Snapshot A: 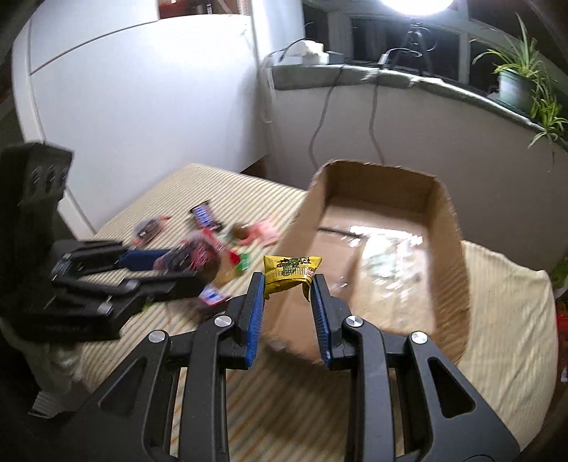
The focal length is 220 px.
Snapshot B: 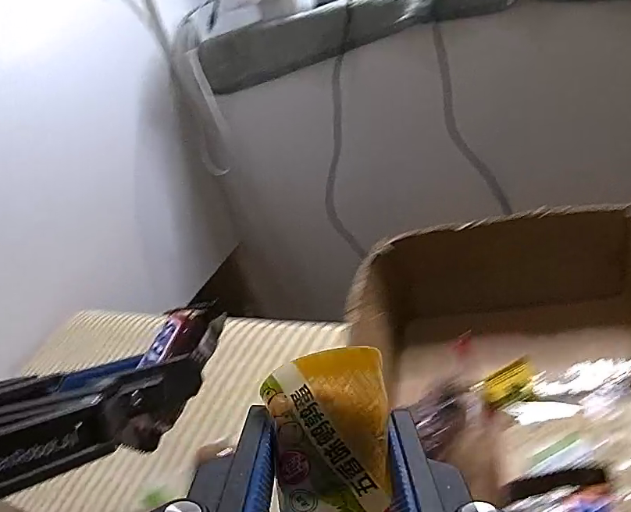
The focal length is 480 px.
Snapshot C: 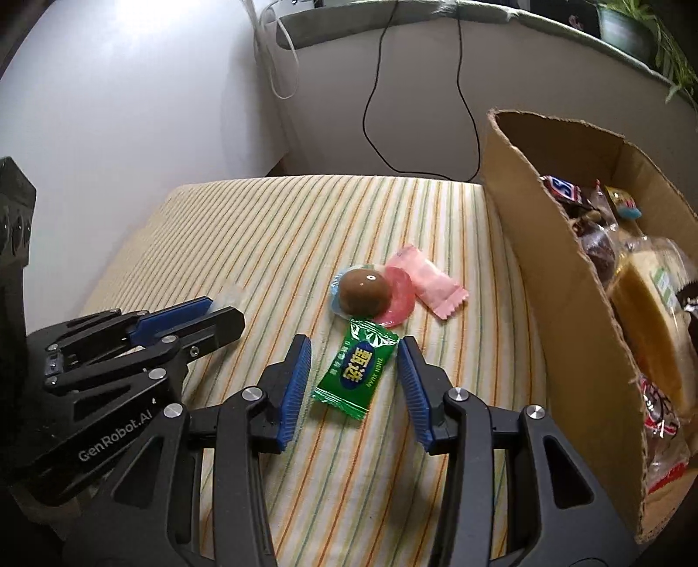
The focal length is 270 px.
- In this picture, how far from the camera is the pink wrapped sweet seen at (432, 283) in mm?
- It's roughly 138 mm from the lens.
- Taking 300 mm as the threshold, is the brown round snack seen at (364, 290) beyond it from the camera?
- No.
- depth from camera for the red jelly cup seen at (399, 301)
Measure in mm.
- That's 132 mm.
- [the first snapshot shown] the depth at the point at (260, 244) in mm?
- About 281 mm from the camera.
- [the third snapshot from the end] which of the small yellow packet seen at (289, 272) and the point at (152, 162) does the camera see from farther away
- The point at (152, 162) is the more distant one.
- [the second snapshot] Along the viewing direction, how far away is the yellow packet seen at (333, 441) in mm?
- Estimated at 106 mm.
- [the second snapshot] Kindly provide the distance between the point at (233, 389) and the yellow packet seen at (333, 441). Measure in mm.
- Somewhere around 219 mm.
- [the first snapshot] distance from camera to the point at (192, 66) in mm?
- Maybe 403 mm.
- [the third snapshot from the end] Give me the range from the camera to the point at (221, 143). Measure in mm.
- It's about 591 mm away.
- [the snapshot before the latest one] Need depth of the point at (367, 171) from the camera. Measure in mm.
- That's 600 mm.
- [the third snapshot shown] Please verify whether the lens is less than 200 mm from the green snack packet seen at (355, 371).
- Yes.
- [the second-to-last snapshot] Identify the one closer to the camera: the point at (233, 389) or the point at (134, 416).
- Going with the point at (134, 416).
